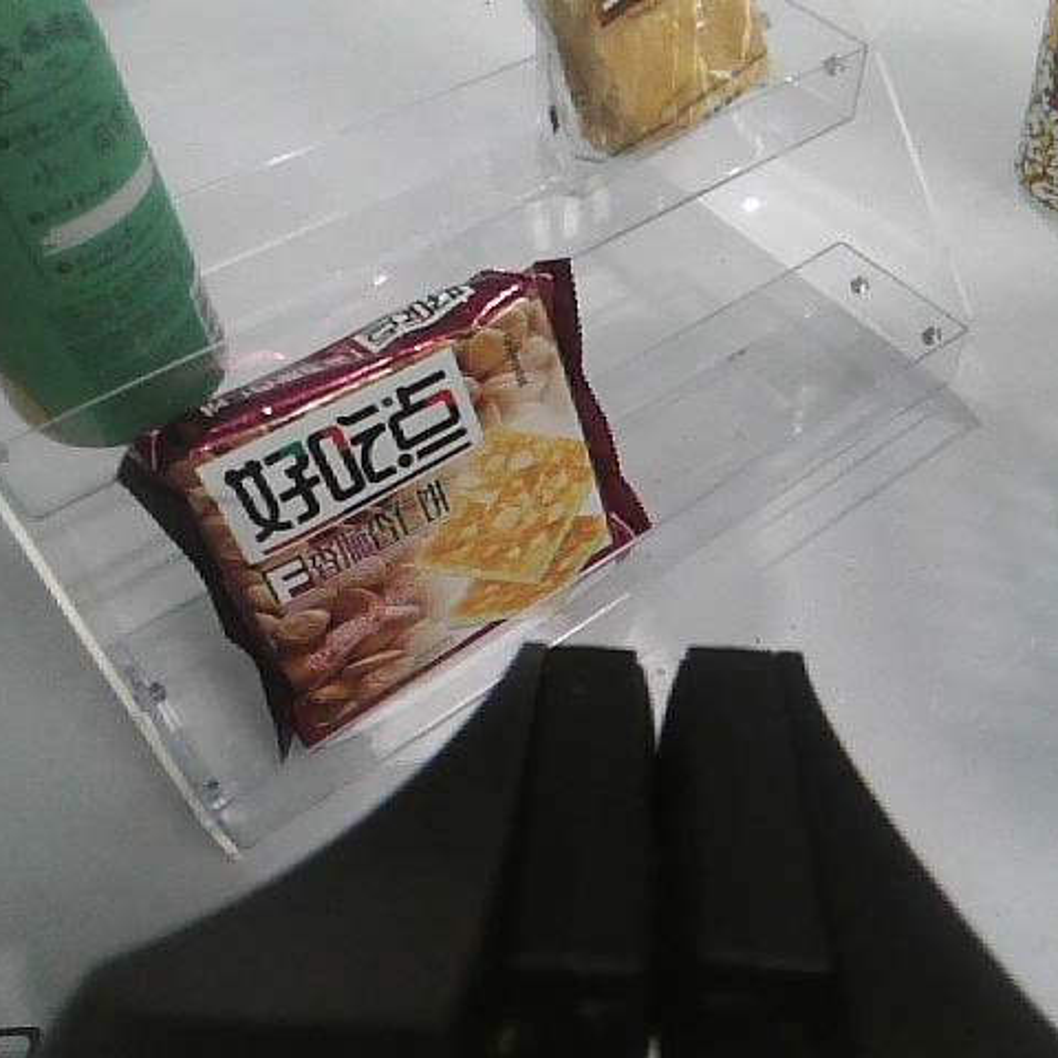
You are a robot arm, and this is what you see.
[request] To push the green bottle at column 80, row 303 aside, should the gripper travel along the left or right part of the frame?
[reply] left
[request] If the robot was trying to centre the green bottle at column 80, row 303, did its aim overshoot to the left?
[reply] no
